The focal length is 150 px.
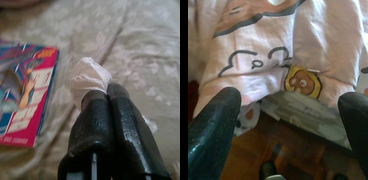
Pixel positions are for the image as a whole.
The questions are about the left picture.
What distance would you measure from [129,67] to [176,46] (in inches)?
6.35

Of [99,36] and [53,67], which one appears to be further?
[99,36]

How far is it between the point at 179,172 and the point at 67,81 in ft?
0.967

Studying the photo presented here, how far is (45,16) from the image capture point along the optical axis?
41.5 centimetres

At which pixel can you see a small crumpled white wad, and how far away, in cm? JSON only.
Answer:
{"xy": [89, 77], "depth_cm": 9.8}

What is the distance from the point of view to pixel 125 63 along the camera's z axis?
14.57 inches

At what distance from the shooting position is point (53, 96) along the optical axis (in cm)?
31.9

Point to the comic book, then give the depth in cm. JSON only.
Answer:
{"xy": [14, 90], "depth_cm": 30.9}

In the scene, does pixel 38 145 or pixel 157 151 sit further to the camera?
pixel 38 145

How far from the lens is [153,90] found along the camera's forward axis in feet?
1.128

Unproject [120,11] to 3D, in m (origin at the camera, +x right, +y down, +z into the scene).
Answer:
(0.092, -0.235, 0.446)

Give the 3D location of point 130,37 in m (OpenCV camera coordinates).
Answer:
(0.111, -0.143, 0.406)

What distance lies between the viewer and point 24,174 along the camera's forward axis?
27.9 cm

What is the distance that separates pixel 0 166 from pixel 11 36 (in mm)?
284

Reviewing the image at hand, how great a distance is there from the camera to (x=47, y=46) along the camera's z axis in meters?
0.373

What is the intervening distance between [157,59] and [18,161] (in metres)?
0.374

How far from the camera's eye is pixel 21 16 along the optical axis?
40.6 cm

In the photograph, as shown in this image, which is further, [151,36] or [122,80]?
[151,36]

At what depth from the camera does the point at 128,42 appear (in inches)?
15.69
